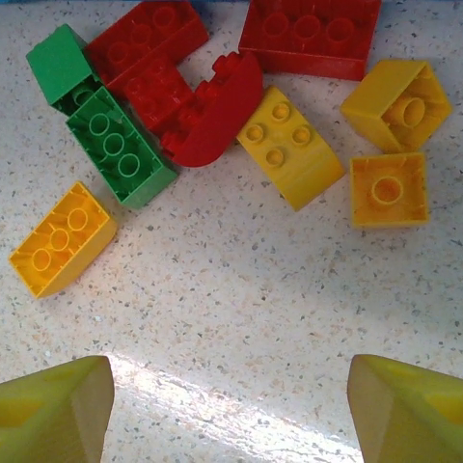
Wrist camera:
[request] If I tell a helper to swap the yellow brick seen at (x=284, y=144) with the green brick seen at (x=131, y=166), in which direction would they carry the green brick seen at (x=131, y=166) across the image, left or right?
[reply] right
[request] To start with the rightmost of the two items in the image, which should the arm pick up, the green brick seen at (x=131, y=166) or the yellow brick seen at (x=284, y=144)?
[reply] the yellow brick
